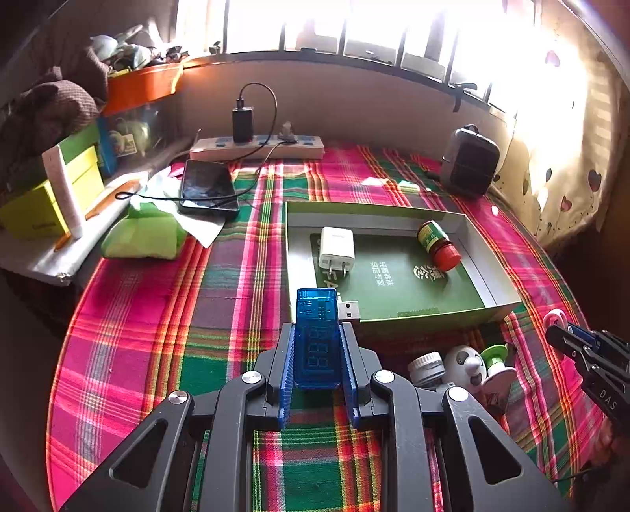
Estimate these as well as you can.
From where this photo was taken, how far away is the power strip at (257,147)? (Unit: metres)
Roughly 0.393 metres
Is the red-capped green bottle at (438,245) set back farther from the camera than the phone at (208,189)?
No
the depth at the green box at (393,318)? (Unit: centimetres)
Roughly 16.0 centimetres
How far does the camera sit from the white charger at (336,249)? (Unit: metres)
Roughly 0.226 metres
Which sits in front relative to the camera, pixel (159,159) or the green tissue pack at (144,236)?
The green tissue pack at (144,236)
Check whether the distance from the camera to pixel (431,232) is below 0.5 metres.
Yes
